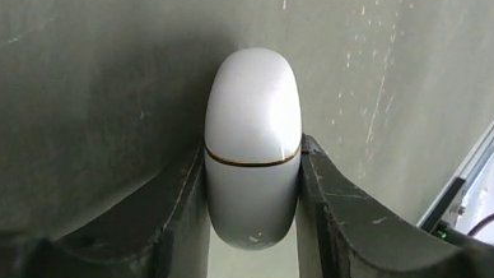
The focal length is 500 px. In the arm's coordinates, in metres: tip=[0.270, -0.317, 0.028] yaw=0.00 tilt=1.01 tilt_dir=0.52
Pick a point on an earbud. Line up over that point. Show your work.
Earbud: at (252, 134)
Going straight down, the gripper lands at: (216, 133)
Gap right in the image ~ -0.025 m (measured parallel to the ground, though from here the point appears right of the landing spot)
Gap up in the image ~ 0.024 m
Image right, in the arm's axes = (cos(yaw), sin(yaw)) = (cos(0.00), sin(0.00)) = (1.000, 0.000)
Image up, in the arm's axes = (-sin(yaw), cos(yaw)) = (0.000, 1.000)
Move = gap right * image right + gap up * image up = -0.025 * (1.000, 0.000) + 0.024 * (0.000, 1.000) = (-0.025, 0.024) m
Goal = tip + move = (0.270, -0.317) + (-0.025, 0.024) = (0.245, -0.293) m
Distance to move = sqrt((-0.025)**2 + 0.024**2) = 0.035 m
Lined up already (within 0.02 m)? 0.035 >= 0.02, so no
